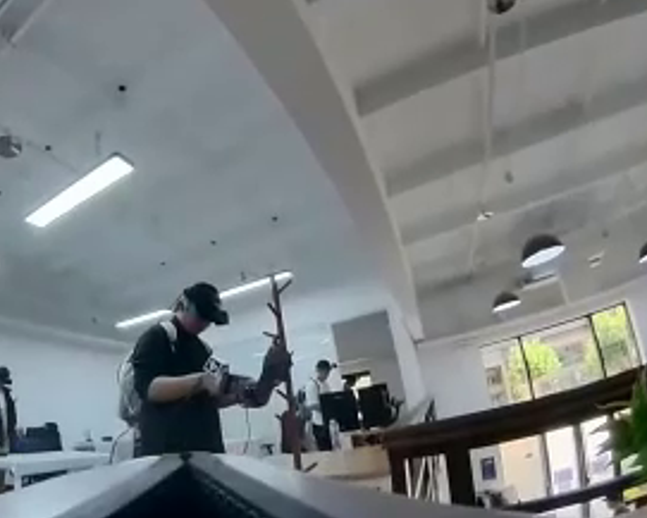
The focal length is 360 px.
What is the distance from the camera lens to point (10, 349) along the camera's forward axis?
14.443ft

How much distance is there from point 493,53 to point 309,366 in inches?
191.25

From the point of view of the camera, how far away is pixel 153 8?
6.829 feet

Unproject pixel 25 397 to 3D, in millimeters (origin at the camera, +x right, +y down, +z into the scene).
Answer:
(-4930, 2432, 4440)

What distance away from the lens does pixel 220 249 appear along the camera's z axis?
5695 mm

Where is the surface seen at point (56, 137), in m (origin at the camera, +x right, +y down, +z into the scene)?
(-2.407, -1.238, 2.682)

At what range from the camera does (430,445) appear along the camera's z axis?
0.876m

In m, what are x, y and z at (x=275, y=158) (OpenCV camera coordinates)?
(-0.500, -1.142, 4.073)

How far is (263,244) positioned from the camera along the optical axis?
19.501 feet

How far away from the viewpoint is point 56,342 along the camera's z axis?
524.8cm

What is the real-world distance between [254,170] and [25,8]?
2867 mm

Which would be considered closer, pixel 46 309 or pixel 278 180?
pixel 278 180

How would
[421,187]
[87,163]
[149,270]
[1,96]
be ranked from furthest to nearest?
[149,270], [421,187], [87,163], [1,96]

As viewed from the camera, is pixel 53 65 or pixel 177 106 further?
pixel 177 106

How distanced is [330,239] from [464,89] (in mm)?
3202

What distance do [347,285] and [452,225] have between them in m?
1.972

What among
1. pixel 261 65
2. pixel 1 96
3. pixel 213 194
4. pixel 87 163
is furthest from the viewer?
pixel 213 194

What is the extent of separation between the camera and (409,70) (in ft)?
11.812

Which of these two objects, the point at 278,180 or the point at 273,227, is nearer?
the point at 278,180

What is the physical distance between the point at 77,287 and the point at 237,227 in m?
3.388

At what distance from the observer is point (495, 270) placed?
24.939ft

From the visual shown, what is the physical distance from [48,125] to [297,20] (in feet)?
9.244

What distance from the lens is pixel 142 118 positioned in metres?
2.932
